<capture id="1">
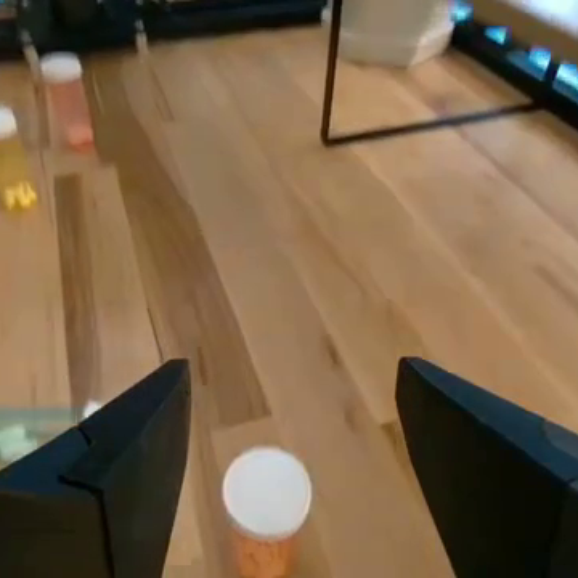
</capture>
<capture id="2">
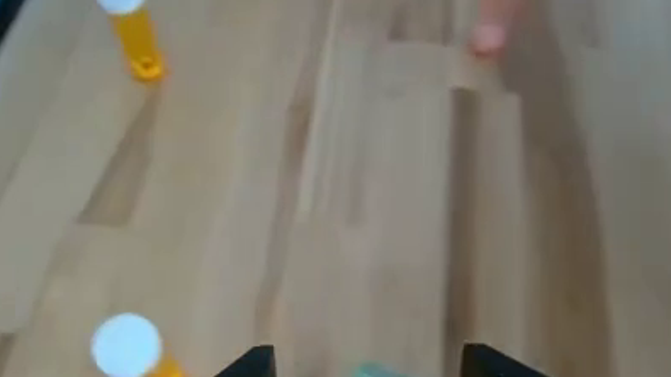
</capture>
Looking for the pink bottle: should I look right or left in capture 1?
left
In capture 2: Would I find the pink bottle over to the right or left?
right
